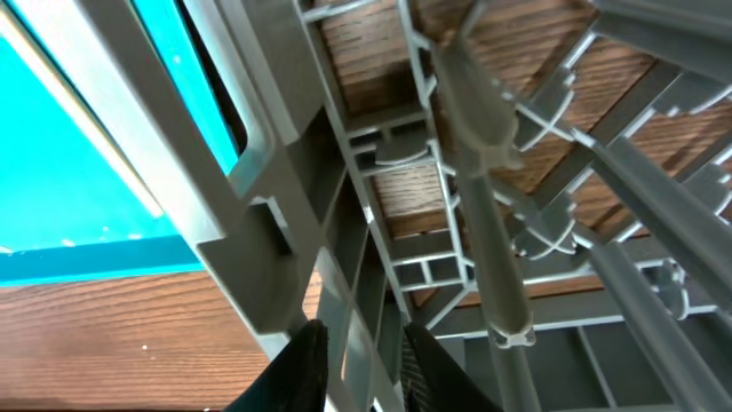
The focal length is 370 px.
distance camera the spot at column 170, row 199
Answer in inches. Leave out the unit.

2.6

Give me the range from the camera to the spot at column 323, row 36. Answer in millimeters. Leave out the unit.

138

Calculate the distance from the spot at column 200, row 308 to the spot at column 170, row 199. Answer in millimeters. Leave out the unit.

211

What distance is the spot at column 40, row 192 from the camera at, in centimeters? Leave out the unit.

20.2

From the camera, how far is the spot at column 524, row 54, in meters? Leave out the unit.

0.140

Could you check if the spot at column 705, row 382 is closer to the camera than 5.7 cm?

no

